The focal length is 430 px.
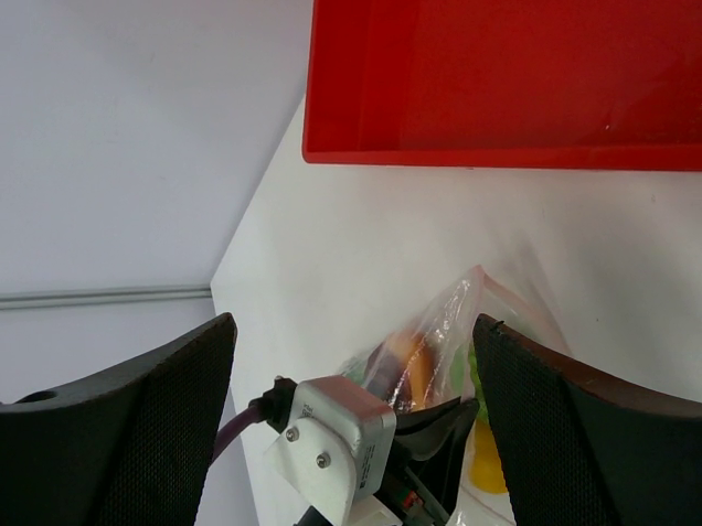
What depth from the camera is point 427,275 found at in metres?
0.469

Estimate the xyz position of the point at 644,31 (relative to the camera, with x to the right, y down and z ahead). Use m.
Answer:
(0.194, -0.153, 0.281)

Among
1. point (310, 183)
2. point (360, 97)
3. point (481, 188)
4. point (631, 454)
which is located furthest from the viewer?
point (310, 183)

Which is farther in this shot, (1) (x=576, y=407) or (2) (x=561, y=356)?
(2) (x=561, y=356)

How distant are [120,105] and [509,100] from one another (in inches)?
21.11

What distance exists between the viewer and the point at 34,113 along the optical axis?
0.588 m

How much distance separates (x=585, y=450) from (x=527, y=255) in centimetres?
31.4

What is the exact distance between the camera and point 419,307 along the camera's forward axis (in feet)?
1.582

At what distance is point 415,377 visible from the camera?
1.433 ft

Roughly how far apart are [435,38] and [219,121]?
39.6 cm

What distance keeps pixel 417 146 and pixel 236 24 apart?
12.27 inches

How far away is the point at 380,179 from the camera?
0.532 meters

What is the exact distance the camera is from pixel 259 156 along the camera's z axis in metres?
0.792

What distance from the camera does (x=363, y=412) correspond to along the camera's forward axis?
0.177 metres

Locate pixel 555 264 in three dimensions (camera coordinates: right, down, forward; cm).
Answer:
(16.5, 0.1, 34.4)

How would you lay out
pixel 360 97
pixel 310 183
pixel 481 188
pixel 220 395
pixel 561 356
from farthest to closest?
pixel 310 183 → pixel 360 97 → pixel 481 188 → pixel 220 395 → pixel 561 356

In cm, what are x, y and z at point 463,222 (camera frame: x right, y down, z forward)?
(11.0, -4.0, 42.5)

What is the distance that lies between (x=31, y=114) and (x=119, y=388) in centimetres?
68.1

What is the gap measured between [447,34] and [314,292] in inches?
16.11

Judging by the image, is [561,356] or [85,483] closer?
[85,483]

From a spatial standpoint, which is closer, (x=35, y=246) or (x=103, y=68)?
(x=103, y=68)

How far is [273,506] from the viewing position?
85.2 centimetres

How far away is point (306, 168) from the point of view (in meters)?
0.688
